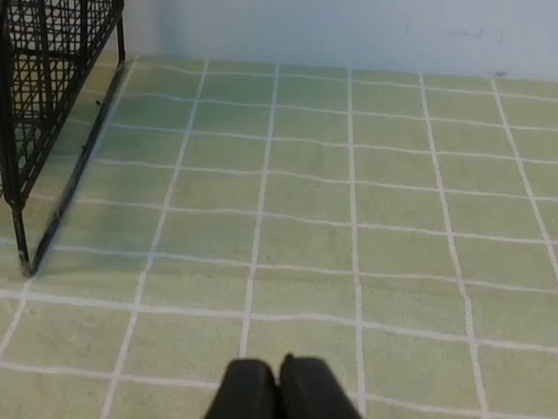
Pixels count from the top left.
Input: camera to the surface at (437, 289) distance pls
Round it.
Output: 40 cm
Input: Let me check the distance from the surface at (28, 277) to the surface at (307, 233). Round it.
Output: 14 cm
Input: Could you estimate how far the surface at (342, 88) is from the camera? Round it.
Output: 58 cm
Input: How far does the camera sit from the surface at (480, 407)? Round it.
Output: 34 cm
Input: I need the actual distance from the surface at (437, 289) to the surface at (487, 252), not the on-screen one. Round it.
Output: 4 cm
